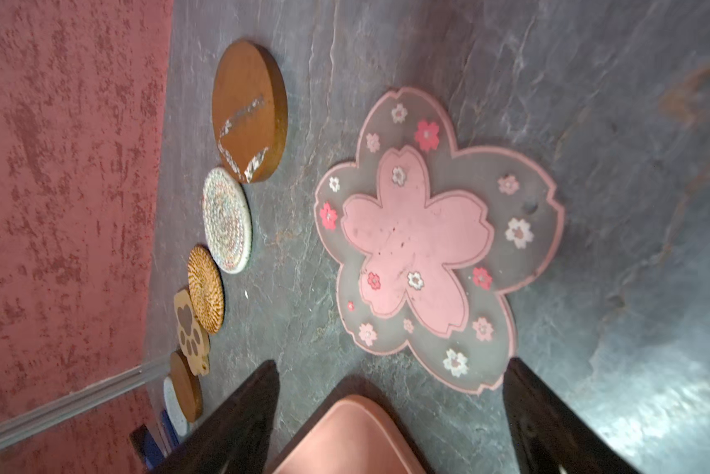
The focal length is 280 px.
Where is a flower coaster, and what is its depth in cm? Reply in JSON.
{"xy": [440, 222], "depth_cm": 14.9}
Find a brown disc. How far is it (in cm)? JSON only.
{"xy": [250, 98], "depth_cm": 22.8}
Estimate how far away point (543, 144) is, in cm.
11.6
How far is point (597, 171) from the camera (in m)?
0.106
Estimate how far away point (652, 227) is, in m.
0.098
